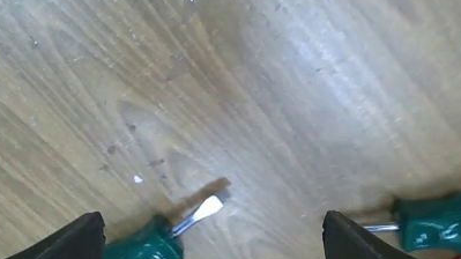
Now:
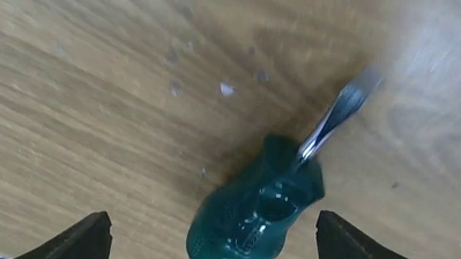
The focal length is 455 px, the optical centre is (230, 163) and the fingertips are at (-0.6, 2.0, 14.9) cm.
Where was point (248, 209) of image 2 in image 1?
[132, 257]
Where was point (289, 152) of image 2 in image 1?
[167, 227]
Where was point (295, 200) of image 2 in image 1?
[166, 256]
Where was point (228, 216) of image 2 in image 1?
out of view
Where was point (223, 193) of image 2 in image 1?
[113, 246]
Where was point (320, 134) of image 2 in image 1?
[188, 222]
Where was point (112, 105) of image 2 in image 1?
[53, 168]
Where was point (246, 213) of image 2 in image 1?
out of view
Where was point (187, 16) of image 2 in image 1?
[131, 130]
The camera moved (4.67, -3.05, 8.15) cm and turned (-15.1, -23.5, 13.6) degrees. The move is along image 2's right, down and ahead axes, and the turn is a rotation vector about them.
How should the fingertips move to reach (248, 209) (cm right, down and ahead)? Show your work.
Match in image 1: (132, 257)
Lens distortion: small
Without the rotation = (132, 257) rotated by (15.1, 23.5, -13.6) degrees = (331, 133)
Disparity in x = 331 - 248 = 83 px
Pixels from centre = 331 - 230 = 101 px
Depth = (focal length * move right - pixels from centre * move ahead) / disparity = (455 * 4.67 - 101 * 8.15) / 83 = (2124.85 - 823.15) / 83 = 1301.7 / 83 = 15.7 cm
Right of the camera = (x - centre x) * depth / focal length = (248 - 230) * 15.7 / 455 = 0.6 cm
Down from the camera = (y - centre y) * depth / focal length = (209 - 163) * 15.7 / 455 = 1.6 cm
From the fingertips = (right, down, depth) - fingertips = (0.6, 1.6, 15.7) - (-0.6, 2.0, 14.9) = (1.2, -0.4, 0.8) cm
Between the fingers? maybe
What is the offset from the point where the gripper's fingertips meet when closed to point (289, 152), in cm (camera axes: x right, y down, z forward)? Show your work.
Match in image 1: (167, 227)
Lens distortion: small
Without the rotation = (167, 227) rotated by (15.1, 23.5, -13.6) degrees = (359, 96)
Disparity in x = 359 - 289 = 70 px
Pixels from centre = 359 - 230 = 129 px
Depth = (focal length * move right - pixels from centre * move ahead) / disparity = (455 * 4.67 - 129 * 8.15) / 70 = (2124.85 - 1051.35) / 70 = 1073.5 / 70 = 15.3 cm
Right of the camera = (x - centre x) * depth / focal length = (289 - 230) * 15.3 / 455 = 2.0 cm
Down from the camera = (y - centre y) * depth / focal length = (152 - 163) * 15.3 / 455 = -0.4 cm
From the fingertips = (right, down, depth) - fingertips = (2.0, -0.4, 15.3) - (-0.6, 2.0, 14.9) = (2.6, -2.4, 0.4) cm
Between the fingers? no
